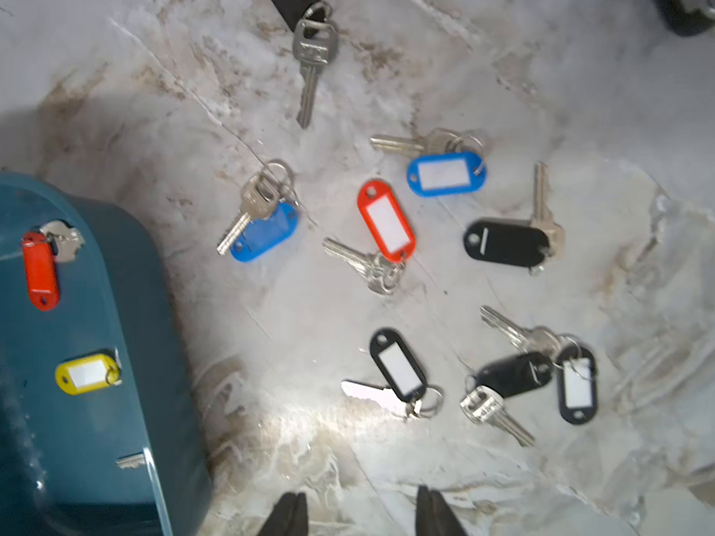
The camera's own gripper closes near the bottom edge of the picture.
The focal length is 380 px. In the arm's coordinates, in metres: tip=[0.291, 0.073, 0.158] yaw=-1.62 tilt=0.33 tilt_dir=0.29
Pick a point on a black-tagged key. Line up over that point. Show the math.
Black-tagged key: pixel (390, 352)
Spot straight below the gripper: (391, 348)
Gap right in the picture ≈ -0.001 m
Gap up in the picture ≈ -0.002 m
Picture right, in the arm's axes = (cos(yaw), sin(yaw)) = (cos(-1.62), sin(-1.62)) = (-0.049, -0.999)
Picture up, in the arm's axes = (-sin(yaw), cos(yaw)) = (0.999, -0.049)
Move = gap right × picture right + gap up × picture up = -0.001 × (-0.049, -0.999) + (-0.002) × (0.999, -0.049) = (-0.002, 0.001) m
New position = tip + move = (0.291, 0.073) + (-0.002, 0.001) = (0.289, 0.074) m
Length of the move = √((-0.002)² + 0.001²) = 0.002 m
Lined up before the move (within 0.02 m)? 0.002 < 0.02, so yes
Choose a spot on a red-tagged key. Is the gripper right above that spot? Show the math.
Red-tagged key: pixel (383, 215)
Spot straight below the gripper: (391, 348)
Gap right in the picture ≈ -0.007 m
Gap up in the picture ≈ 0.077 m
Picture right, in the arm's axes = (cos(yaw), sin(yaw)) = (cos(-1.62), sin(-1.62)) = (-0.049, -0.999)
Picture up, in the arm's axes = (-sin(yaw), cos(yaw)) = (0.999, -0.049)
Move = gap right × picture right + gap up × picture up = -0.007 × (-0.049, -0.999) + 0.077 × (0.999, -0.049) = (0.077, 0.003) m
New position = tip + move = (0.291, 0.073) + (0.077, 0.003) = (0.368, 0.076) m
Length of the move = √(0.077² + 0.003²) = 0.077 m
Lined up (within 0.02 m)? 0.077 ≥ 0.02, so no
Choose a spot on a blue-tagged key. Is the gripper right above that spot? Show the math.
Blue-tagged key: pixel (438, 173)
Spot straight below the gripper: (391, 348)
Gap right in the picture ≈ 0.024 m
Gap up in the picture ≈ 0.097 m
Picture right, in the arm's axes = (cos(yaw), sin(yaw)) = (cos(-1.62), sin(-1.62)) = (-0.049, -0.999)
Picture up, in the arm's axes = (-sin(yaw), cos(yaw)) = (0.999, -0.049)
Move = gap right × picture right + gap up × picture up = 0.024 × (-0.049, -0.999) + 0.097 × (0.999, -0.049) = (0.096, -0.029) m
New position = tip + move = (0.291, 0.073) + (0.096, -0.029) = (0.387, 0.044) m
Length of the move = √(0.096² + (-0.029)²) = 0.100 m
Lined up (within 0.02 m)? 0.100 ≥ 0.02, so no
